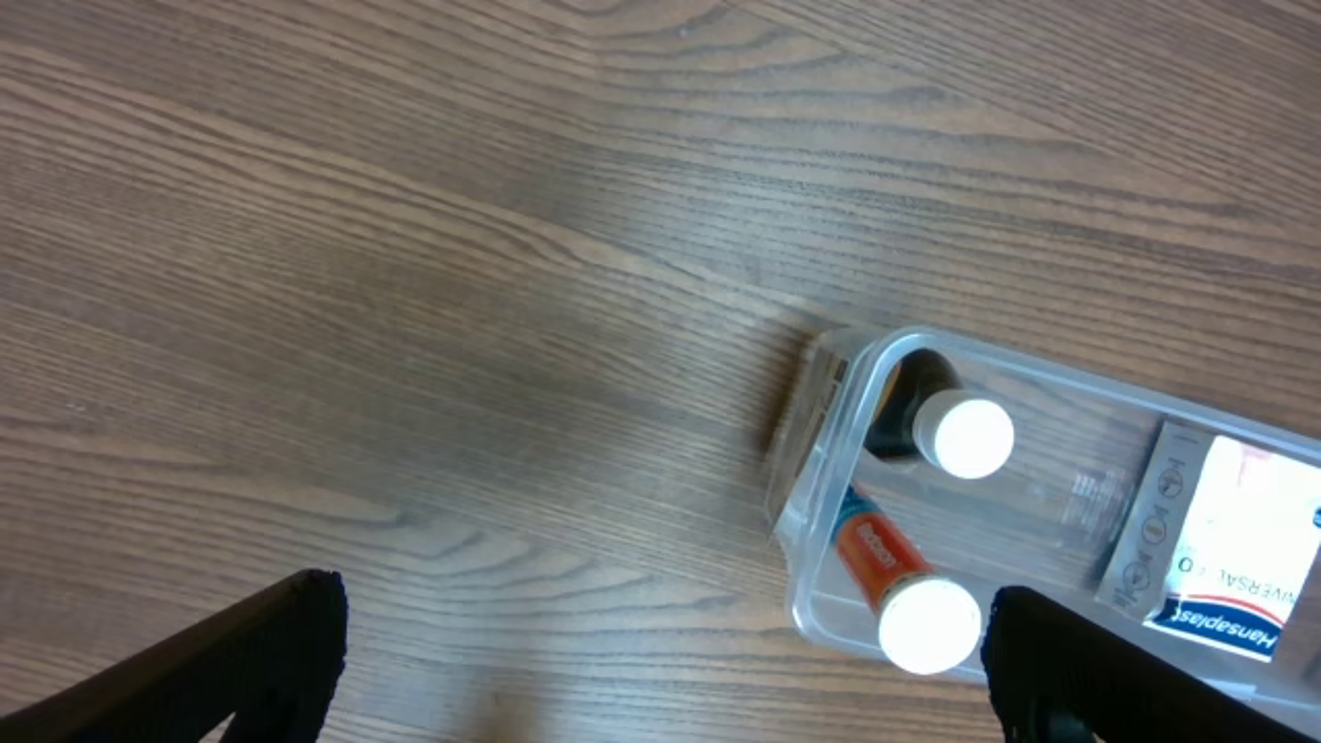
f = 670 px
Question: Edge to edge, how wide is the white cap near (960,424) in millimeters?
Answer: 35 mm

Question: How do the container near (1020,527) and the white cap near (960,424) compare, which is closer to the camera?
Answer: The white cap

